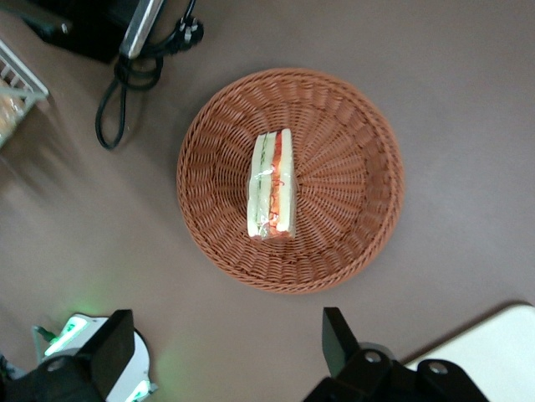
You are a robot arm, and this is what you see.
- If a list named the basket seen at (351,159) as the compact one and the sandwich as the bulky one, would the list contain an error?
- Yes.
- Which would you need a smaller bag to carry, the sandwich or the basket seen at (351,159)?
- The sandwich.
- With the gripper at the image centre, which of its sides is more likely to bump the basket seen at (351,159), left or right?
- Right.
